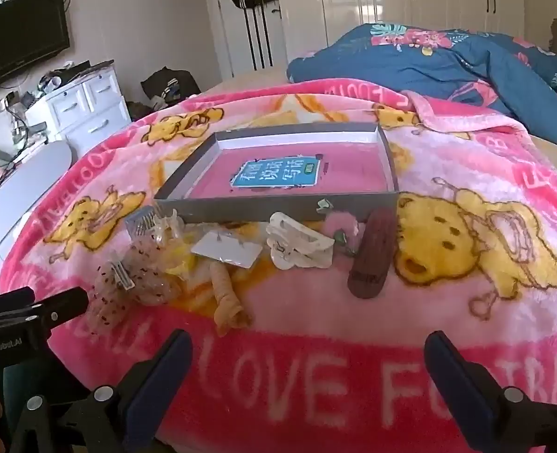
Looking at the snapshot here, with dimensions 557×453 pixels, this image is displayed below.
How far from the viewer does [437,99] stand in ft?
1.730

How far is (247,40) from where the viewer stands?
293.0cm

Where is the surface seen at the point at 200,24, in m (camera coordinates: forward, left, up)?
(2.608, 0.956, 2.324)

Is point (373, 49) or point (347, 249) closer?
point (347, 249)

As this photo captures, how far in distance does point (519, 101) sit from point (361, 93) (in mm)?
400

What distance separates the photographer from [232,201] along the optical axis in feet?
1.078

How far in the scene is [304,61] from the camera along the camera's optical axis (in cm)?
87.1

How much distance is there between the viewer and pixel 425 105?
513 mm

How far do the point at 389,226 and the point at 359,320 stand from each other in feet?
0.376

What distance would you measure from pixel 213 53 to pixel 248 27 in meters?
0.530

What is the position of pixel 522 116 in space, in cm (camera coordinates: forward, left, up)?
(46.4, -57.3, 28.9)

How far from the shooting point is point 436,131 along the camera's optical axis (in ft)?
1.556

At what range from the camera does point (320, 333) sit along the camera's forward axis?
0.674 feet

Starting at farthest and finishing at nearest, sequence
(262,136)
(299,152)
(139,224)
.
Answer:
(262,136) → (299,152) → (139,224)

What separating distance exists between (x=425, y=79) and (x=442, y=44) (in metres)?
0.113

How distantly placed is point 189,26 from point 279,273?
10.714 ft

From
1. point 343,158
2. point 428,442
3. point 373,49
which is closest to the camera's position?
point 428,442

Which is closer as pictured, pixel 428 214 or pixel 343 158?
pixel 428 214

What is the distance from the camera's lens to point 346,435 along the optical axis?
0.147 metres

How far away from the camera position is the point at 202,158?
0.479 metres

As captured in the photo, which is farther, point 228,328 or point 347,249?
point 347,249

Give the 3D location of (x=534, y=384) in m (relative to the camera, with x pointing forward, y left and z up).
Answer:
(0.123, -0.191, -0.115)

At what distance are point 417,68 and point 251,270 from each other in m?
0.623
